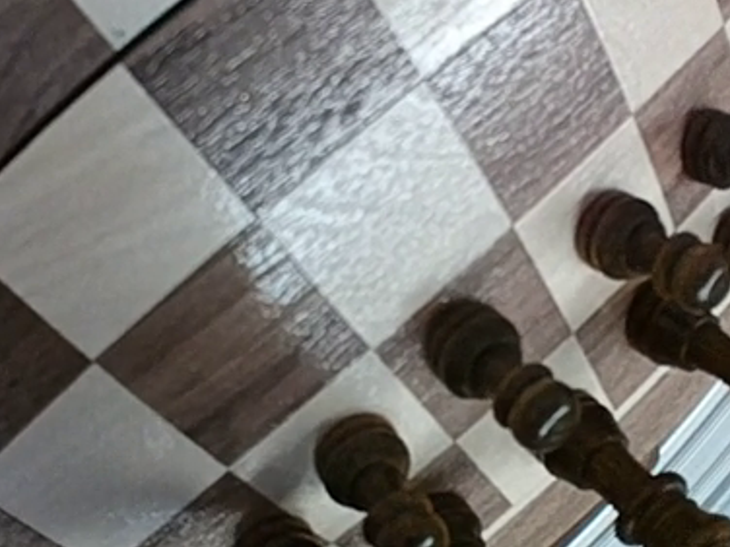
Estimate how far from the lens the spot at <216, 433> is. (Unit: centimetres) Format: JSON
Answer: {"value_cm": 9.8}
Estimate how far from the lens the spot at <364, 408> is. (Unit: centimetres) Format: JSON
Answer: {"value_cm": 10.8}
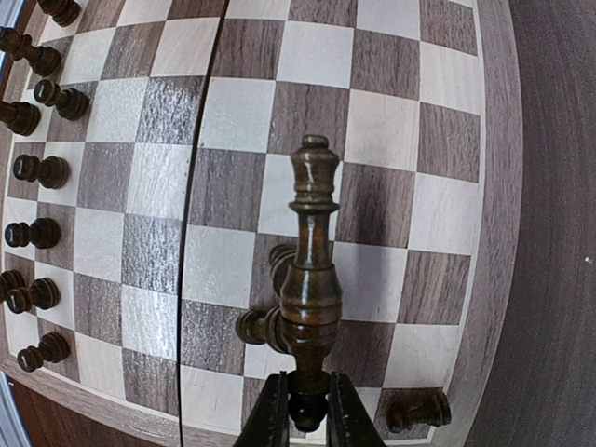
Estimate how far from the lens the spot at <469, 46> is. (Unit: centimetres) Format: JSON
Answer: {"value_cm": 11.9}
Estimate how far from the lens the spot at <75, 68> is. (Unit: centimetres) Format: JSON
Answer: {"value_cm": 12.0}
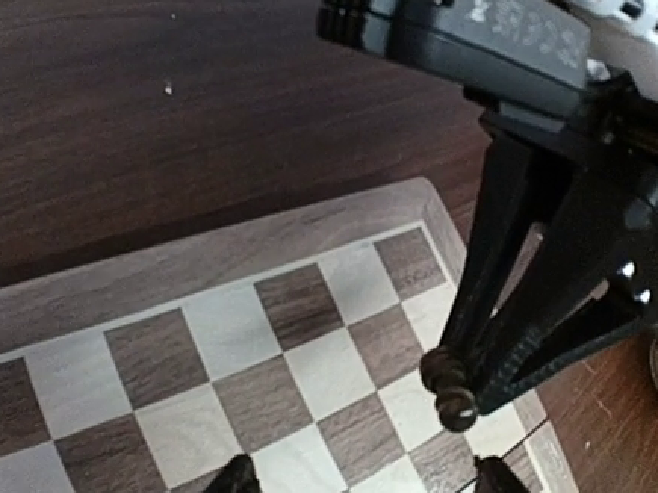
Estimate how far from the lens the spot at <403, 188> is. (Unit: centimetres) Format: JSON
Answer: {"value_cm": 25.1}
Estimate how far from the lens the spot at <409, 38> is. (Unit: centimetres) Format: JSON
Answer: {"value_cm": 7.7}
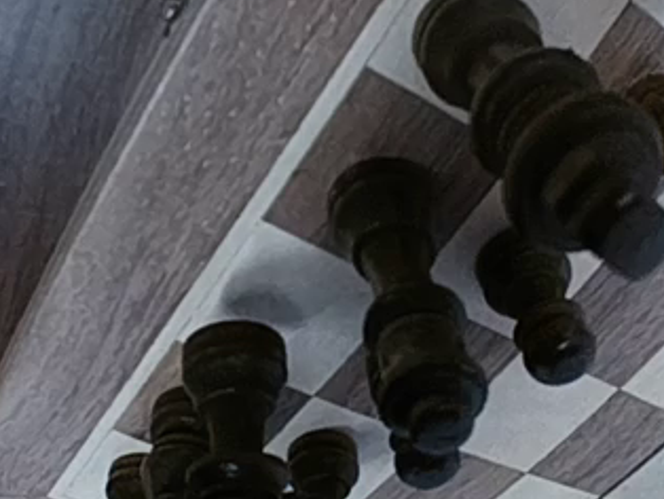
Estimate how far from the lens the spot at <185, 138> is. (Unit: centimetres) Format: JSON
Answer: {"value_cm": 10.6}
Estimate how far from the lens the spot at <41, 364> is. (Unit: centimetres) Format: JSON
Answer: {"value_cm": 13.1}
